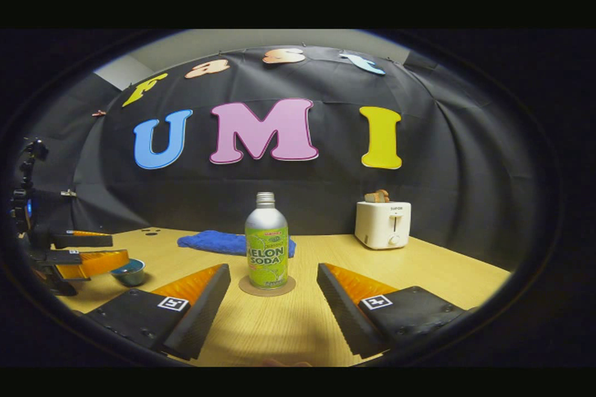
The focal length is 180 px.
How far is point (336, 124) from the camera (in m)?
0.52
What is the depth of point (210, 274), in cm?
12.6
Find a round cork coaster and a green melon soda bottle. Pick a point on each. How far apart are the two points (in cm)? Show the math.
Round cork coaster: at (268, 292), depth ≈ 25.9 cm
Green melon soda bottle: at (267, 248), depth ≈ 24.8 cm
Difference across the image ≈ 9.5 cm
Depth difference = 25.9 - 24.8 = 1.1 cm
Total distance = √(difference across the image² + depth difference²) = √(9.5² + 1.1²) = 9.6 cm
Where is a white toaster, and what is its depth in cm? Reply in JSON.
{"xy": [383, 223], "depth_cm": 39.8}
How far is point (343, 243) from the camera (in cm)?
52.0
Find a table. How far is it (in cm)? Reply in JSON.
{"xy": [304, 324], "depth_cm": 16.9}
